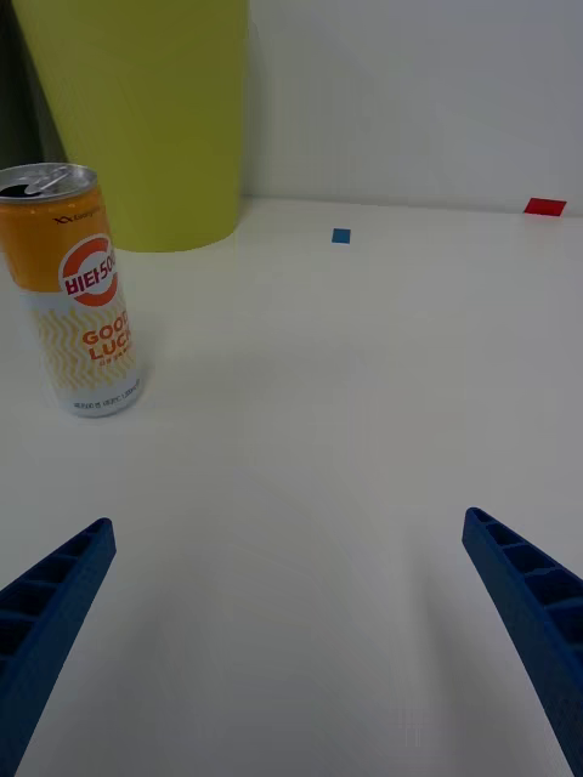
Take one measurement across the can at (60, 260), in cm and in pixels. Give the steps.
Real size ≈ 13.7 cm
Edges: (39, 164), (94, 417)
Size in the image = √((94 − 39)² + (417 − 164)²) = 259 px
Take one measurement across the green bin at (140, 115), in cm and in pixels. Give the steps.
Real size ≈ 16.2 cm
Edges: (56, 125), (241, 125)
Size in the image = 241 − 56 = 185 px
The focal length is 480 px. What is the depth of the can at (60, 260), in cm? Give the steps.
Distance from the camera = focal length × real size ÷ size in the image = 480 × 13.7 ÷ 259 = 25.4 cm
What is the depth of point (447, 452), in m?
0.274
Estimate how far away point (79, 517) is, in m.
0.233
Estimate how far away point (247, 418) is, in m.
0.291
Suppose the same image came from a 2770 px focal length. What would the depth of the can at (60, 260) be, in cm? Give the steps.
Distance from the camera = focal length × real size ÷ size in the image = 2770 × 13.7 ÷ 259 = 146.5 cm
